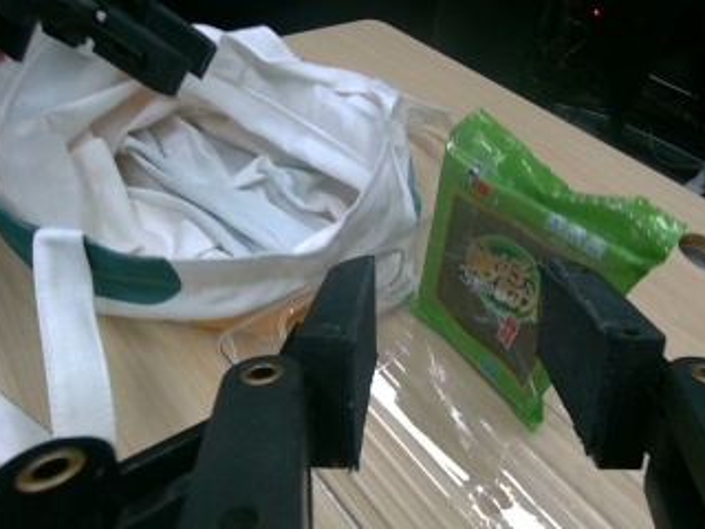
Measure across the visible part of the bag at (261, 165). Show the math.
Real size ≈ 29.6 cm
Edge pixels: (22, 257), (419, 105)
Apparent size = √((419 − 22)² + (257 − 105)²) = 425 px
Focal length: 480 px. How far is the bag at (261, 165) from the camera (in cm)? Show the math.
Distance = focal length × real size / apparent size = 480 × 29.6 / 425 = 33.4 cm
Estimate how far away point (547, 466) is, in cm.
27.3
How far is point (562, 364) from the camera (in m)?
0.089
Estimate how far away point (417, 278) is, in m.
0.342
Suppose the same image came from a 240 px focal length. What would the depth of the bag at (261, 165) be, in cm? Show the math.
Distance = focal length × real size / apparent size = 240 × 29.6 / 425 = 16.7 cm
